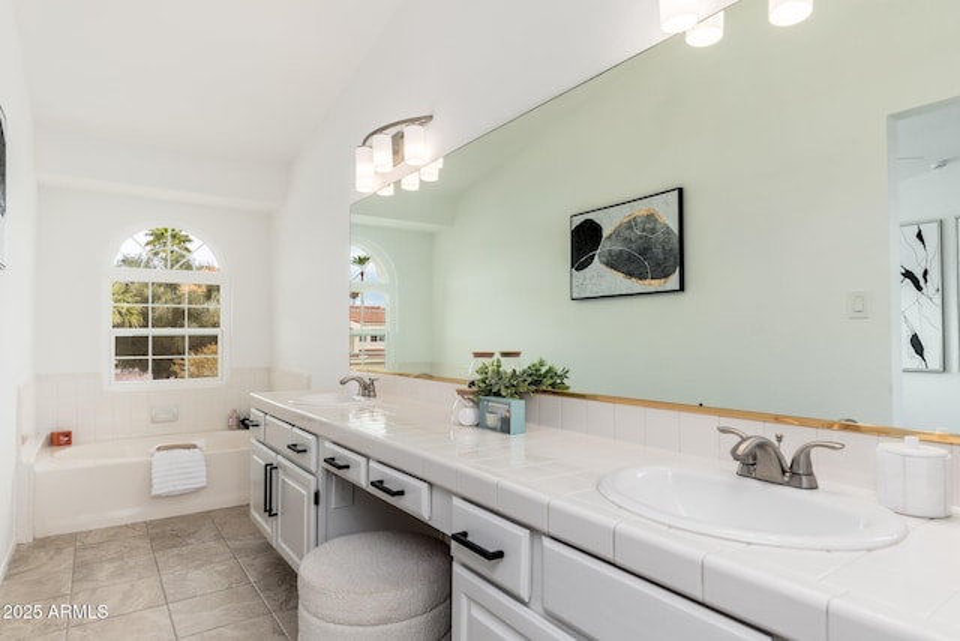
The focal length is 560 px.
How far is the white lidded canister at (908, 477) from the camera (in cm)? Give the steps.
Endpoints: (913, 436), (913, 517)
Real size ~ 14.1 cm
Size in pixels = 517 - 436 = 81 px
Depth = focal length * real size / size in pixels = 560 * 14.1 / 81 = 97.5 cm
